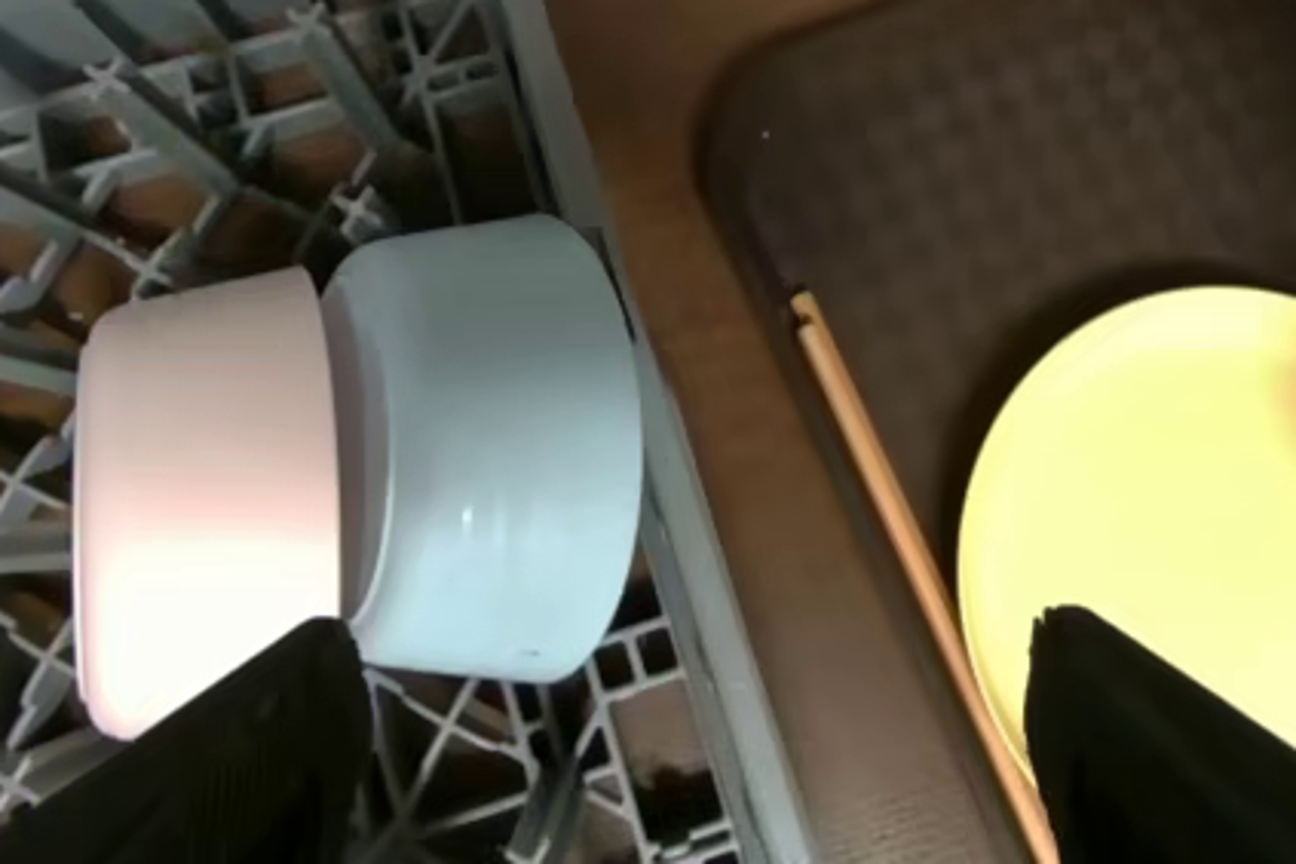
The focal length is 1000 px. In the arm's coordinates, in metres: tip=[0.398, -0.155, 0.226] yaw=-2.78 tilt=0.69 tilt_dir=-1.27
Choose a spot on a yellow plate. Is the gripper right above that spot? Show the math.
Yellow plate: pixel (1227, 454)
Spot straight below the gripper: (640, 583)
Offset right in the picture ≈ 0.195 m
Offset up in the picture ≈ 0.042 m
Picture right, in the arm's axes = (cos(yaw), sin(yaw)) = (cos(-2.78), sin(-2.78)) = (-0.935, -0.354)
Picture up, in the arm's axes = (-sin(yaw), cos(yaw)) = (0.354, -0.935)
Move = offset right · picture right + offset up · picture up = 0.195 · (-0.935, -0.354) + 0.042 · (0.354, -0.935) = (-0.167, -0.108) m
Target = tip + move = (0.398, -0.155) + (-0.167, -0.108) = (0.231, -0.263) m
Length of the move = √((-0.167)² + (-0.108)²) = 0.199 m
Lined up (within 0.02 m)? 0.199 ≥ 0.02, so no
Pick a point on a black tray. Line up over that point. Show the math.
Black tray: pixel (1239, 93)
Spot straight below the gripper: (640, 583)
Offset right in the picture ≈ 0.213 m
Offset up in the picture ≈ 0.172 m
Picture right, in the arm's axes = (cos(yaw), sin(yaw)) = (cos(-2.78), sin(-2.78)) = (-0.935, -0.354)
Picture up, in the arm's axes = (-sin(yaw), cos(yaw)) = (0.354, -0.935)
Move = offset right · picture right + offset up · picture up = 0.213 · (-0.935, -0.354) + 0.172 · (0.354, -0.935) = (-0.138, -0.236) m
Target = tip + move = (0.398, -0.155) + (-0.138, -0.236) = (0.260, -0.391) m
Length of the move = √((-0.138)² + (-0.236)²) = 0.273 m
Lined up to begin with (within 0.02 m)? 0.273 ≥ 0.02, so no
